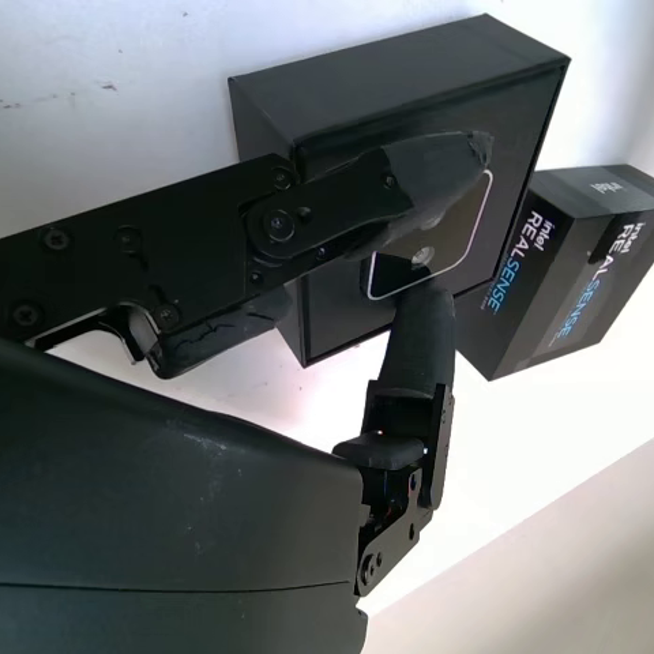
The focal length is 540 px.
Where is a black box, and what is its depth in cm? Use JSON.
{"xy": [592, 230], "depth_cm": 22.0}
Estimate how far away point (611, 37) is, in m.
0.214
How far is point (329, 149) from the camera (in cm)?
13.0
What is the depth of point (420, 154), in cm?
10.1
